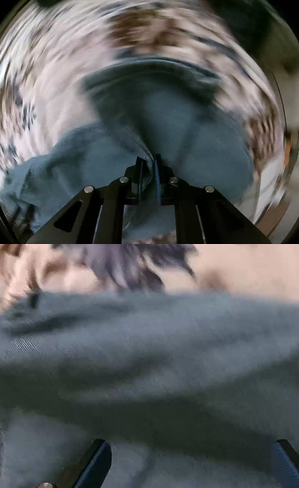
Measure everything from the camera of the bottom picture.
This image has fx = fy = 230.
further back: point [34, 454] or point [258, 403]: point [34, 454]
point [30, 423] vs point [206, 392] nearer camera: point [206, 392]
range to point [227, 410]: 139 mm
